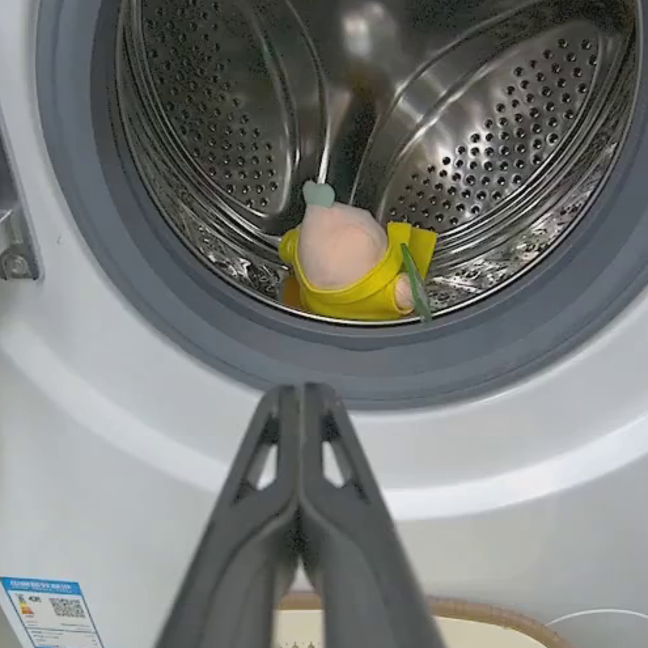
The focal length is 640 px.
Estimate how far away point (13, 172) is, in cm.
34.0
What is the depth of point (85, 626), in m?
0.552
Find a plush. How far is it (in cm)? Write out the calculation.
Pixel: (341, 250)
Edges: (283, 236), (414, 283)
Size in the image = sqrt((414 - 283)^2 + (283 - 236)^2) = 139 px
True size: about 10.7 cm
Depth = focal length * true size / size in the image = 640 * 10.7 / 139 = 49.3 cm
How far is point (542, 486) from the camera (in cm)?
41.5
